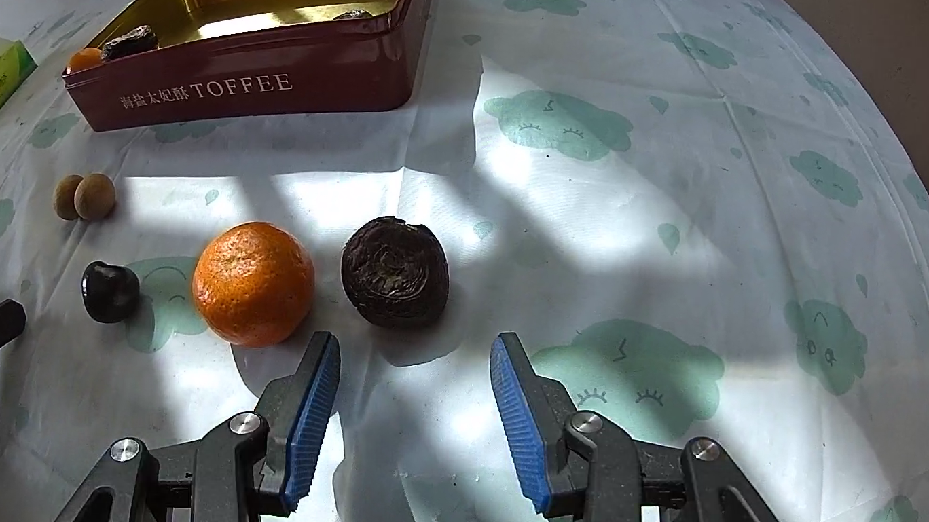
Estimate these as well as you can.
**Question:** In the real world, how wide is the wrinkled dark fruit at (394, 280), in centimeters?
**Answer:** Approximately 3.4 cm.

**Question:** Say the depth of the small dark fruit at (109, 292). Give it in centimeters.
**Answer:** Approximately 13.3 cm.

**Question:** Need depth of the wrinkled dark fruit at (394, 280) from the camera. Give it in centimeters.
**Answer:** That's 12.6 cm.

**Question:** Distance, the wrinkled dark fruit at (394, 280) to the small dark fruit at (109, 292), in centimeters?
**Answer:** Just about 11.5 cm.

